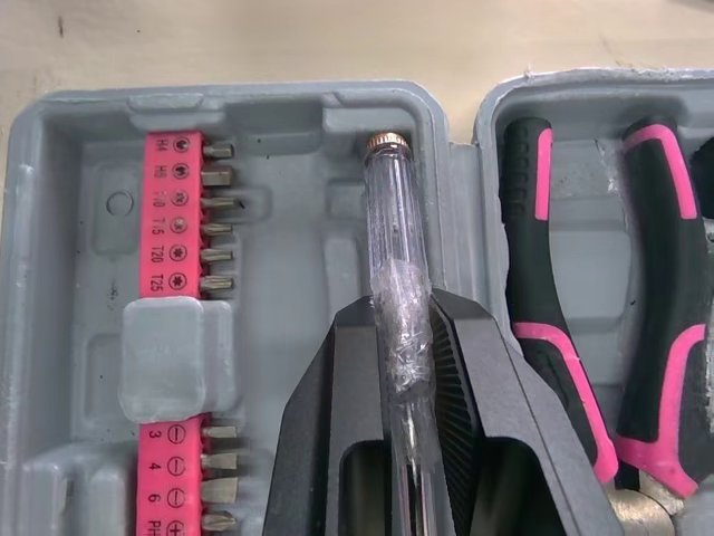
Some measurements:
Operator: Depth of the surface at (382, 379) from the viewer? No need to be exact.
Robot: It's about 0.07m away.
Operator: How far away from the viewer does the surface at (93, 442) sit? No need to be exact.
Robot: That's 0.12m.
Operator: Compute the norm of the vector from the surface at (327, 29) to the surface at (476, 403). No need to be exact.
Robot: Around 0.14m.
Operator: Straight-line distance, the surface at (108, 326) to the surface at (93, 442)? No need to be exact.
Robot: Around 0.03m, point to point.
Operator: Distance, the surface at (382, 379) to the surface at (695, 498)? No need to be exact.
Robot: ~0.11m
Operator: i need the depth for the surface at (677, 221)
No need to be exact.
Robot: Looks like 0.12m.
